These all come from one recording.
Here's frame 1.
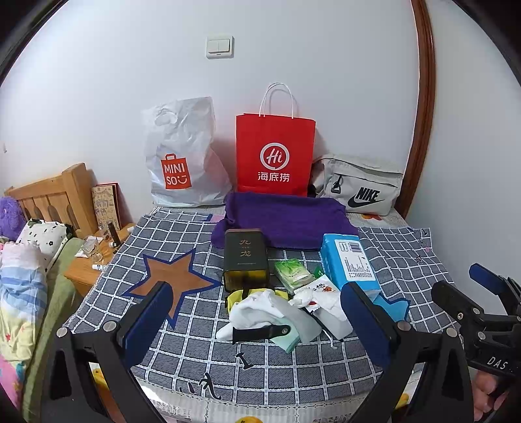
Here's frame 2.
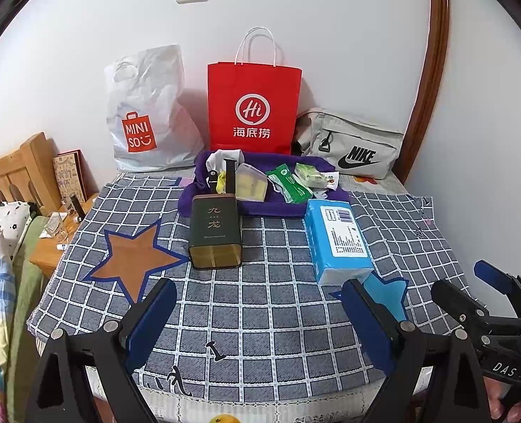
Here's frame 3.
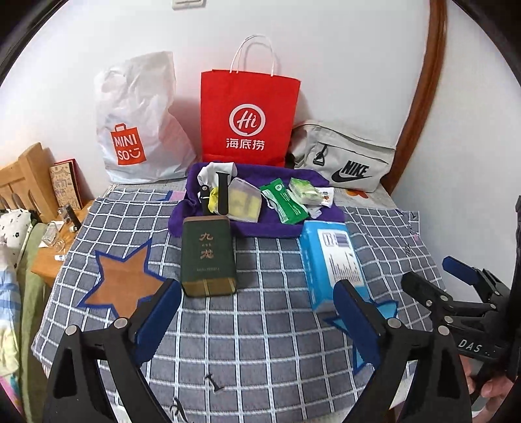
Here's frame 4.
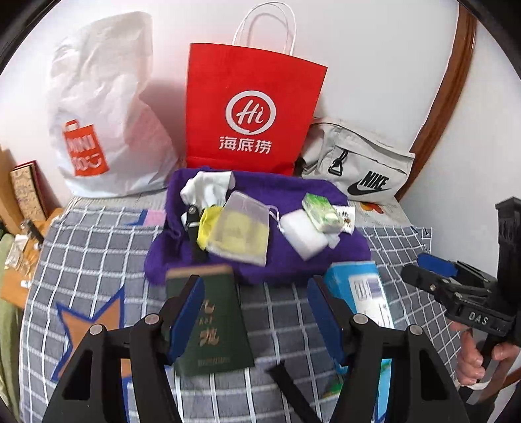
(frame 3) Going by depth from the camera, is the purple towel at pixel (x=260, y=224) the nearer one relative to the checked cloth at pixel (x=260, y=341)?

no

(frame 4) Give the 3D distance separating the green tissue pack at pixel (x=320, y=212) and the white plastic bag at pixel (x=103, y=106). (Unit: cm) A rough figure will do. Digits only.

37

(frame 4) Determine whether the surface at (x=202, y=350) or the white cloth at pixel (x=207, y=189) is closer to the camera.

surface at (x=202, y=350)

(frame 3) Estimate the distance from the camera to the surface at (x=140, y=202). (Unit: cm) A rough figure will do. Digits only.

41

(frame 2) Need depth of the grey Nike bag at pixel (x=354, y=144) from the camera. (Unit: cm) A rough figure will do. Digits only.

56

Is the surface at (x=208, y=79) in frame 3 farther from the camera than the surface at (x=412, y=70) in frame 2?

no

